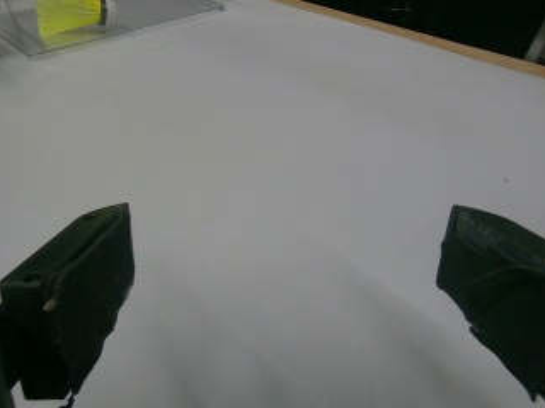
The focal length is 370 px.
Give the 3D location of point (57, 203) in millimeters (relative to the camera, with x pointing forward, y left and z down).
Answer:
(198, 120, 0)

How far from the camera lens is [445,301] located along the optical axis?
167 millimetres

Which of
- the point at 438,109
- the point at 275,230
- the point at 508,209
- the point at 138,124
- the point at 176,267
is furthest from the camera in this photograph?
the point at 438,109

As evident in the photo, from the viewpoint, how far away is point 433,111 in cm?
29.4

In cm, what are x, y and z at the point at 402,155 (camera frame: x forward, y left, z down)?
(24.8, -8.5, -3.2)

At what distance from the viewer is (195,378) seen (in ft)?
0.446

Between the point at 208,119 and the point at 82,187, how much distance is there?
4.02 inches

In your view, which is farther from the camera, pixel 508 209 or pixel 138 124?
pixel 138 124

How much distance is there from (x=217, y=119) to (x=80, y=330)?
22.1 centimetres

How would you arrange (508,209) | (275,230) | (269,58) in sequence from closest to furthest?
(275,230) → (508,209) → (269,58)

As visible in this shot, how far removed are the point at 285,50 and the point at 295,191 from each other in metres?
0.215

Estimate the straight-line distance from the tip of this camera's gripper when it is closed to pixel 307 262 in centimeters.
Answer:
7.1

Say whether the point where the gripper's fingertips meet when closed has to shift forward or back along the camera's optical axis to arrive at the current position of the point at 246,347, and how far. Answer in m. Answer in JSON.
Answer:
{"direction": "forward", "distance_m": 0.033}

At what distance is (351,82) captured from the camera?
325 mm

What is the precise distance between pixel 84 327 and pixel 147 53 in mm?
345

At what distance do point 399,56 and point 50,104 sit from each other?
320 millimetres

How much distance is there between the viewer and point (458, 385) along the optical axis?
5.55 inches

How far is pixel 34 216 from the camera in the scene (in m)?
0.190

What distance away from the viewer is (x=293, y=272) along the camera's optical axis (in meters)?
0.174

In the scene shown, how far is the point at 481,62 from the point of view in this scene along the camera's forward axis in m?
0.373

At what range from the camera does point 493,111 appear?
0.298 m

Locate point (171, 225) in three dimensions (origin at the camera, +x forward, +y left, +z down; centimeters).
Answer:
(19.1, 5.3, 1.1)

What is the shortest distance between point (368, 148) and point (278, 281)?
0.125 meters

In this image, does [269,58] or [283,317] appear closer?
[283,317]

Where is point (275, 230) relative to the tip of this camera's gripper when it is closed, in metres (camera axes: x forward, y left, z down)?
(0.080, 0.000, 0.005)

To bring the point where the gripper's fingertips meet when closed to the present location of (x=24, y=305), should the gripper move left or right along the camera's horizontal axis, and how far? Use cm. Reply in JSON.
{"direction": "left", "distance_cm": 4.1}

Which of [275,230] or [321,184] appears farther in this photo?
[321,184]
